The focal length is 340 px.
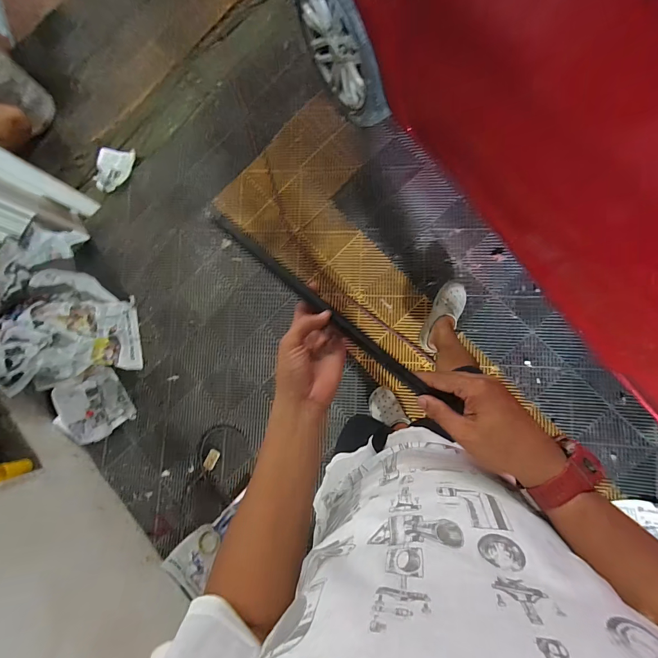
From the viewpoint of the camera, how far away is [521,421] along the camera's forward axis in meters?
0.332

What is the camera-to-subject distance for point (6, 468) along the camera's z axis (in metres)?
1.214

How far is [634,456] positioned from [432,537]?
144.1 centimetres

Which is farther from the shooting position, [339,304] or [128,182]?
[128,182]

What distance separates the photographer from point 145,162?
1600mm

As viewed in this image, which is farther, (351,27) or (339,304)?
(339,304)

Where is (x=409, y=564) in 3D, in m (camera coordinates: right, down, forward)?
(0.061, 0.179, 0.256)

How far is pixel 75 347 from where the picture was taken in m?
1.367

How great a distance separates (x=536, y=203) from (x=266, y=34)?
1.444 meters

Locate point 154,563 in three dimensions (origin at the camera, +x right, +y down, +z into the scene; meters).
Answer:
(-0.693, 0.933, 1.347)

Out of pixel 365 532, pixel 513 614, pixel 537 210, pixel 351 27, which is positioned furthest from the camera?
pixel 351 27

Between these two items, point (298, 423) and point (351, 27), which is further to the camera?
point (351, 27)

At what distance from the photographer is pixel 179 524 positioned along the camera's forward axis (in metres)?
1.413

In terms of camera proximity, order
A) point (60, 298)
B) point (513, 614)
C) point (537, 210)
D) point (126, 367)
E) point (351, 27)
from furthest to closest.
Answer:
point (126, 367), point (60, 298), point (351, 27), point (537, 210), point (513, 614)

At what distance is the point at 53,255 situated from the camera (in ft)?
4.498

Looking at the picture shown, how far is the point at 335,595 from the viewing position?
23.5cm

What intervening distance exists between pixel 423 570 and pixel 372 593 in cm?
4.5

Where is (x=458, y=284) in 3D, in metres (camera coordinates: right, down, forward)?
(0.484, -0.166, 1.268)

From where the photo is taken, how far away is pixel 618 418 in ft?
4.130

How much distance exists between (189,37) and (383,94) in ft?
4.253

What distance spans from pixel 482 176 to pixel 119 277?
1549 mm

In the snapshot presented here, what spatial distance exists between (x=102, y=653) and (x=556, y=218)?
1881 millimetres

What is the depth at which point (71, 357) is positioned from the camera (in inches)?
55.15
